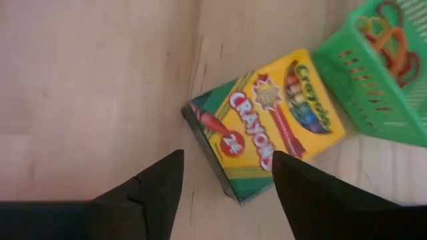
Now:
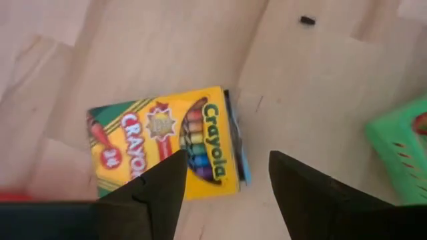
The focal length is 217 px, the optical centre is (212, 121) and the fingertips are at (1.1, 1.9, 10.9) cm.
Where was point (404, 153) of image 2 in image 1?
[353, 60]
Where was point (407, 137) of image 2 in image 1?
[357, 44]
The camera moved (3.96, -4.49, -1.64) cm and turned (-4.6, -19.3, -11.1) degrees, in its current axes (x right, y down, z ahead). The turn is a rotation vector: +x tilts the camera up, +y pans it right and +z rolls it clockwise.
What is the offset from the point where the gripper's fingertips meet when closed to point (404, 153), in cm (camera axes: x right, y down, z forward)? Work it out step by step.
Same point in image 1: (353, 60)
Lens distortion: small
With the camera's turn undone = (353, 60) rotated by (4.6, 19.3, 11.1) degrees = (517, 62)
Parallax in x = 517 - 404 = 113 px
Pixels from centre = 517 - 212 = 305 px
Depth = (focal length * move right - pixels from centre * move ahead) / parallax = (217 * 3.96 - 305 * (-1.64)) / 113 = (859.32 - (-500.2)) / 113 = 1359.52 / 113 = 12.0 cm
Right of the camera: about 10.8 cm
Down from the camera: about 1.8 cm
Offset = (right, down, depth) - fingertips = (10.8, 1.8, 12.0) - (1.1, 1.9, 10.9) = (9.7, -0.1, 1.1) cm
Between the fingers? no
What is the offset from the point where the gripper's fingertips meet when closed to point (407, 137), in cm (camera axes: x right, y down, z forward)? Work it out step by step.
Same point in image 1: (357, 44)
Lens distortion: small
With the camera's turn undone = (357, 44) rotated by (4.6, 19.3, 11.1) degrees = (533, 40)
Parallax in x = 533 - 407 = 126 px
Pixels from centre = 533 - 212 = 321 px
Depth = (focal length * move right - pixels from centre * move ahead) / parallax = (217 * 3.96 - 321 * (-1.64)) / 126 = (859.32 - (-526.44)) / 126 = 1385.76 / 126 = 11.0 cm
Right of the camera = (x - centre x) * depth / focal length = (407 - 212) * 11.0 / 217 = 9.9 cm
Down from the camera = (y - centre y) * depth / focal length = (137 - 121) * 11.0 / 217 = 0.8 cm
Offset = (right, down, depth) - fingertips = (9.9, 0.8, 11.0) - (1.1, 1.9, 10.9) = (8.8, -1.1, 0.1) cm
Between the fingers? no
